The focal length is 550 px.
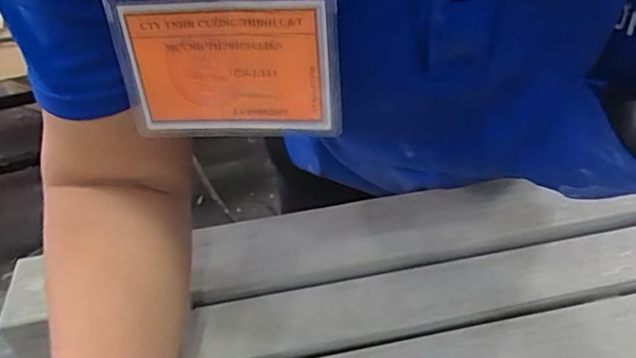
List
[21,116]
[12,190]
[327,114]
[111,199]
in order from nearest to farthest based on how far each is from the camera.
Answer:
1. [327,114]
2. [111,199]
3. [12,190]
4. [21,116]

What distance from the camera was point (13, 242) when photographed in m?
1.58

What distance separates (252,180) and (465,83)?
137.8cm

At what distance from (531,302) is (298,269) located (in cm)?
17.2

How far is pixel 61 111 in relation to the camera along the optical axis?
300 mm

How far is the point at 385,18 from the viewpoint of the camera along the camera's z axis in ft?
0.77

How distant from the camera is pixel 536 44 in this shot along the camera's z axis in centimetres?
22.6

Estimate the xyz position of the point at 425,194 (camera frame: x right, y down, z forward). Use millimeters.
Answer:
(94, 14, 482)

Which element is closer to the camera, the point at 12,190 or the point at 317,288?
the point at 317,288

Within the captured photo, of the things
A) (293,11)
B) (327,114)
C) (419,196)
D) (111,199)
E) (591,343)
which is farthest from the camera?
(419,196)

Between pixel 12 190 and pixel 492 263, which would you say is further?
pixel 12 190

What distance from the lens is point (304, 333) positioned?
38.7 centimetres

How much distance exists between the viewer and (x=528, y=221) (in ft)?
1.49

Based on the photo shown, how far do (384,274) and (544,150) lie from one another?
181mm

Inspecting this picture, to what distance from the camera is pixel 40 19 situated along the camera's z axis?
0.871 feet

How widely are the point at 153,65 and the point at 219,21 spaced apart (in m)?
0.04

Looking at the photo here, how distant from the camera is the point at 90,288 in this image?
304mm

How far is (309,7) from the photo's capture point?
22.7 centimetres

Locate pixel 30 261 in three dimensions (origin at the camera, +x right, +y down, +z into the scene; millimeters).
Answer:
(-234, 67, 445)

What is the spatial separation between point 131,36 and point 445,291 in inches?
11.12

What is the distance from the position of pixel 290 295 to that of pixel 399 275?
8.3 centimetres

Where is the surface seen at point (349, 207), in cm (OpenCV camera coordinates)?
(2.7, 2.4, 47.1)
